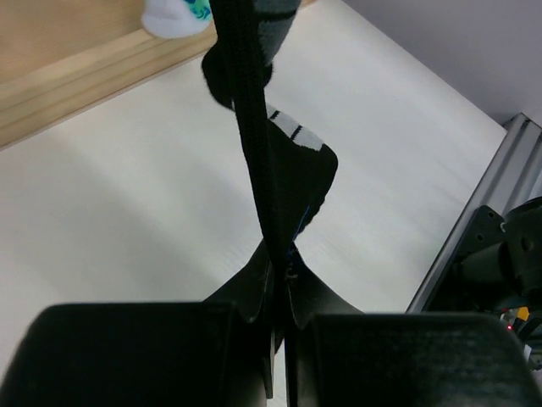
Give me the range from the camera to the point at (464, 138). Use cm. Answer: The point at (464, 138) sits about 45.5 cm away.
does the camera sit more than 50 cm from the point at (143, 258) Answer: no
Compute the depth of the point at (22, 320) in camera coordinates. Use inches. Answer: I'd estimate 9.8 in.
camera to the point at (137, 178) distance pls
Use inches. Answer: The camera is 12.4 in from the point at (137, 178).
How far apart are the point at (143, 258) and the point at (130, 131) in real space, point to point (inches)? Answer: roughly 5.2 in
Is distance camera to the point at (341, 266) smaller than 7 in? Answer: no
